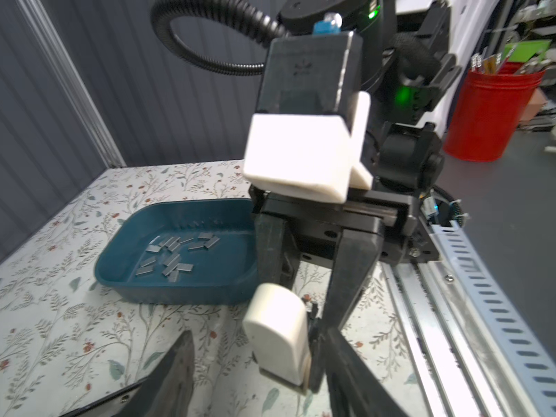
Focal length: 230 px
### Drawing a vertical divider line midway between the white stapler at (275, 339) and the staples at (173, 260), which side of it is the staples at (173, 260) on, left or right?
left

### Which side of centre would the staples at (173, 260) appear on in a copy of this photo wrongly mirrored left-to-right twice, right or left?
left

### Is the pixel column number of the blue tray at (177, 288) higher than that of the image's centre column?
no

